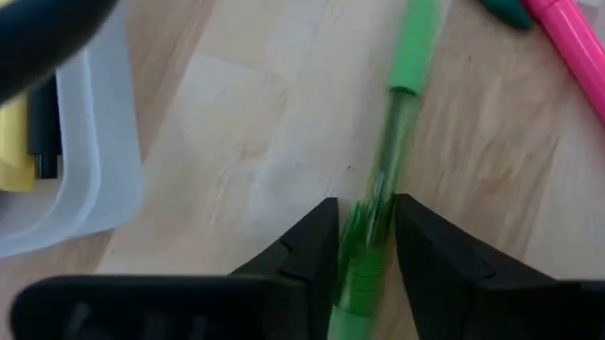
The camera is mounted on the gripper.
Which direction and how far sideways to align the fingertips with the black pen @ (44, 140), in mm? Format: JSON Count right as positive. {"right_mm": -105}
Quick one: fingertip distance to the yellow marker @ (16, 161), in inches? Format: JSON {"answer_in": 4.5}
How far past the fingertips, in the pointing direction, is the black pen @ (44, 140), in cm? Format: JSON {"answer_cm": 0.7}
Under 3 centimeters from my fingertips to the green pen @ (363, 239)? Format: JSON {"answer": true}
